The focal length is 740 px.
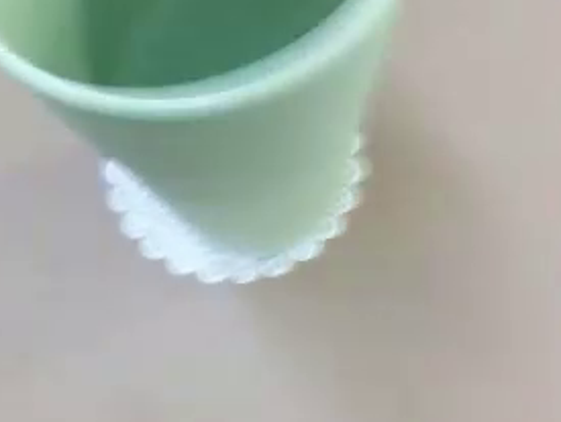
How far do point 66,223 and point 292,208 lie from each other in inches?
4.45

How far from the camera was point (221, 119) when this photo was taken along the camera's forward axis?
0.388 ft

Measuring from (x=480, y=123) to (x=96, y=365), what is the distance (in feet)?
0.561

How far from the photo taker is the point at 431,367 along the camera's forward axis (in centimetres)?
25.5

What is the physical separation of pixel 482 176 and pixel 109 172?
0.142 meters

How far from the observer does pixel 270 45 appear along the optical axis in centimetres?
23.8

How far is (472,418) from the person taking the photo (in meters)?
0.250

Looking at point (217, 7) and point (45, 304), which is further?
point (45, 304)

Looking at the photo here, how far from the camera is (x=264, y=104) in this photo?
0.117m

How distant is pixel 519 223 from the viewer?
10.49 inches

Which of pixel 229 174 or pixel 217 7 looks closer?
pixel 229 174

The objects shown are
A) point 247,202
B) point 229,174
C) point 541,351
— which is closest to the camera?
point 229,174

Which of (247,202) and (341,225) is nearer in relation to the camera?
(247,202)

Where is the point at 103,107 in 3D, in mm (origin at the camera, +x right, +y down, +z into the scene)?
(-28, -17, 114)

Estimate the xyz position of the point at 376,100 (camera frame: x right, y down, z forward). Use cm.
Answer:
(3.7, -4.2, 28.1)

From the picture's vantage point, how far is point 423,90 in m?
0.282

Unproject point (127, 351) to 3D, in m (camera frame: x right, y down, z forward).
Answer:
(-0.055, 0.051, 0.262)

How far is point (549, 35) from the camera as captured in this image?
285mm

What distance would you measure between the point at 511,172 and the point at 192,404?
0.146 meters

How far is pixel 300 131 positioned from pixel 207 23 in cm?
10.3

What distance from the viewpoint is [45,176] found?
0.926ft

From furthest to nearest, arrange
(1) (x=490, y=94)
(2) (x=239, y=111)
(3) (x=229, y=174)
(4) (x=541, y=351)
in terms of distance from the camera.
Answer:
(1) (x=490, y=94)
(4) (x=541, y=351)
(3) (x=229, y=174)
(2) (x=239, y=111)
